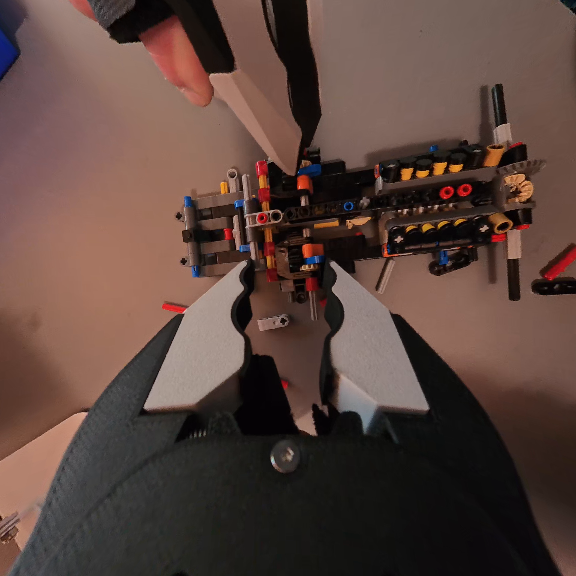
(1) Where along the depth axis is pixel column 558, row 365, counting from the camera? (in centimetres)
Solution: Estimated at 15.0 cm.
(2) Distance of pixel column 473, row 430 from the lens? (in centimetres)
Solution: The depth is 5.7 cm.
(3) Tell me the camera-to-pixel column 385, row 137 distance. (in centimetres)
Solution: 15.6 cm.
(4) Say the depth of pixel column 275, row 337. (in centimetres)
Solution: It's about 18.0 cm away.
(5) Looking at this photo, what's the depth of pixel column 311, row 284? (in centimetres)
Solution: Around 14.3 cm.
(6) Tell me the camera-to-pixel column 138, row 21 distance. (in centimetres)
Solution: Somewhere near 8.2 cm.
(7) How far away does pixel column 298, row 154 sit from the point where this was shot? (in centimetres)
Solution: The depth is 12.7 cm.
